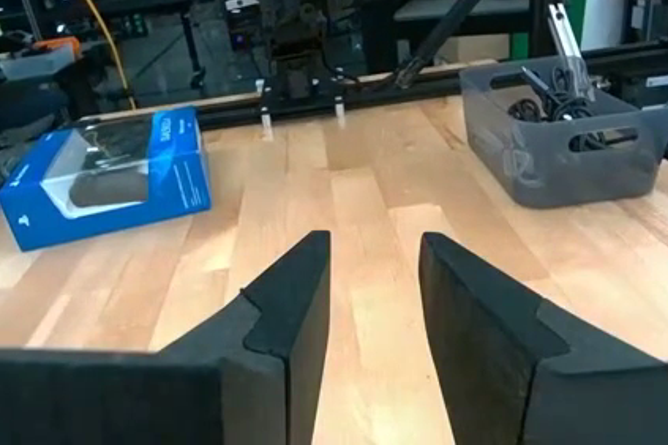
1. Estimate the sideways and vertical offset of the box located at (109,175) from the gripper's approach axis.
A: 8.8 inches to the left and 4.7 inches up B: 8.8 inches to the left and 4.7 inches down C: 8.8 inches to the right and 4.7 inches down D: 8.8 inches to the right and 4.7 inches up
B
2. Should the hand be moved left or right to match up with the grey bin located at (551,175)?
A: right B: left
A
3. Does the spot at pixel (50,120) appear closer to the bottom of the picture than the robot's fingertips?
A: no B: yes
A
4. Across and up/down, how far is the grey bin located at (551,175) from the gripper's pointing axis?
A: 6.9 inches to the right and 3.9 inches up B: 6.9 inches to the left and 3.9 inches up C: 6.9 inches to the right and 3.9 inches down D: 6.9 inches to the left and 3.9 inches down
C
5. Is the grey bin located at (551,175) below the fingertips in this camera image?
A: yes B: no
B
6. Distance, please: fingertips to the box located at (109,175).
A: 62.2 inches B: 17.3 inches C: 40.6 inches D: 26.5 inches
B
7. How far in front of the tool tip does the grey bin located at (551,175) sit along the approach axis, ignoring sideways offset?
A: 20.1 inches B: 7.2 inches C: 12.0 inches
C
